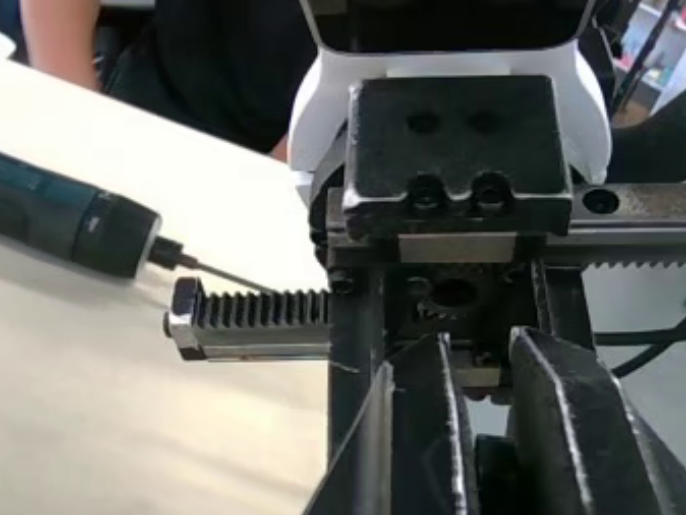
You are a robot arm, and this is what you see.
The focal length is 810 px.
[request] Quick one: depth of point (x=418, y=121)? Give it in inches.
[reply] 4.9 inches.
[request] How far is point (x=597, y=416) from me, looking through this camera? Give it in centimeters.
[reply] 6.9 centimeters.
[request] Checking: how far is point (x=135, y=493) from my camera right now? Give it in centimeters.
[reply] 29.3 centimeters.
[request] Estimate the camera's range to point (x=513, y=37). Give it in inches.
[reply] 4.8 inches.
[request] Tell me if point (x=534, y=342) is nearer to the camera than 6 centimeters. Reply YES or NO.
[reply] NO.
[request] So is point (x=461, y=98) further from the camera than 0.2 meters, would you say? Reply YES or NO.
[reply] NO.
